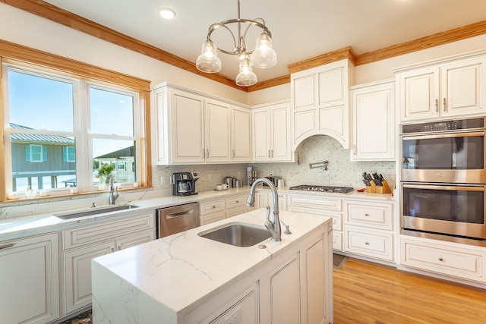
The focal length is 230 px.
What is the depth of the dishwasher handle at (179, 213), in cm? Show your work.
Opposite edges: (165, 217), (194, 211)
True size ≈ 35.9 cm
Size in the image = √((194 − 165)² + (217 − 211)²) = 30 px
Depth = focal length × true size ÷ size in the image = 230 × 35.9 ÷ 30 = 275.2 cm
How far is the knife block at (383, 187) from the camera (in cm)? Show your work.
Opposite edges: (375, 190), (391, 190)
True size ≈ 22.9 cm
Size in the image = 391 − 375 = 16 px
Depth = focal length × true size ÷ size in the image = 230 × 22.9 ÷ 16 = 329.2 cm
